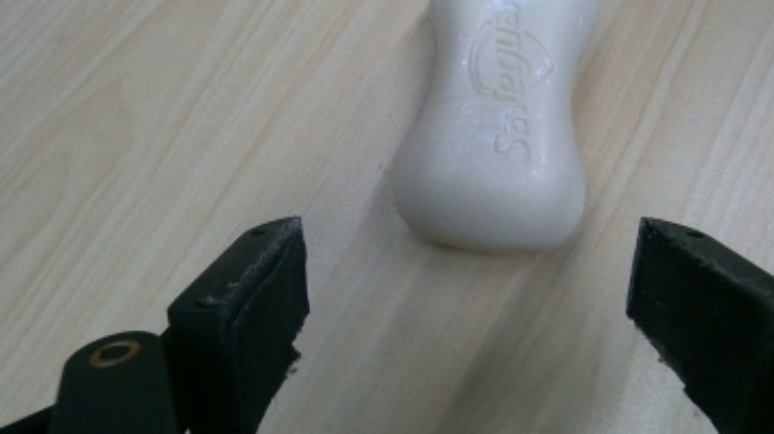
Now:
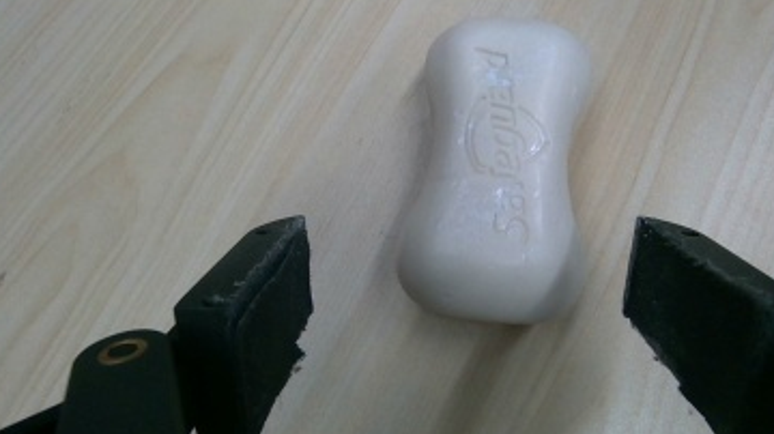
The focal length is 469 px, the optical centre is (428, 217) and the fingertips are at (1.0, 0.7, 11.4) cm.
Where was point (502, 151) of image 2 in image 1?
[506, 75]
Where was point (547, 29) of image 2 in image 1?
out of view
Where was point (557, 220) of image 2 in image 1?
[560, 144]
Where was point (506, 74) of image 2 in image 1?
out of view
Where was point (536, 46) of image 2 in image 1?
out of view
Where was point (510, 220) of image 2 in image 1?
[512, 141]
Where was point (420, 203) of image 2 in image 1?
[420, 126]
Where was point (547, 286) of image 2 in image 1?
[547, 209]
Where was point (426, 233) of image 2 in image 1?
[426, 153]
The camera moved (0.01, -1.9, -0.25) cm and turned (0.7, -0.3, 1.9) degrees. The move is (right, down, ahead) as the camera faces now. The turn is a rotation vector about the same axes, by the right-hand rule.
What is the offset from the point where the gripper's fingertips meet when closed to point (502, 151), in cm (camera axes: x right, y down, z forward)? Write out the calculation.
In image 1: (506, 75)
Lens distortion: small
With the camera's turn undone = (506, 75) rotated by (-0.7, 0.3, -1.9) degrees = (504, 79)
Parallax in y = 79 − 151 = -72 px
Pixels from centre = 79 − 217 = -138 px
Depth = (focal length × move down − pixels from centre × move ahead) / parallax = (469 × (-1.9) − (-138) × (-0.25)) / (-72) = (-891.1 − 34.5) / (-72) = -925.6 / (-72) = 12.9 cm
Right of the camera = (x − centre x) × depth / focal length = (502 − 428) × 12.9 / 469 = 2.0 cm
Down from the camera = (y − centre y) × depth / focal length = (151 − 217) × 12.9 / 469 = -1.8 cm
From the fingertips = (right, down, depth) − fingertips = (2.0, -1.8, 12.9) − (1.0, 0.7, 11.4) = (1.0, -2.5, 1.5) cm
Would the fingertips close on that exact spot? no
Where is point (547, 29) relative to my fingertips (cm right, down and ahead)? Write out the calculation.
In image 1: out of view, so can't triangulate
Depth by eye ≈ 13.8 cm
Right of the camera = (x − centre x) × depth / focal length = (547 − 428) × 13.8 / 469 = 3.5 cm
Down from the camera = (y − centre y) × depth / focal length = (29 − 217) × 13.8 / 469 = -5.5 cm
From the fingertips = (right, down, depth) − fingertips = (3.5, -5.5, 13.8) − (1.0, 0.7, 11.4) = (2.5, -6.2, 2.4) cm
Would the fingertips close on that exact spot? no
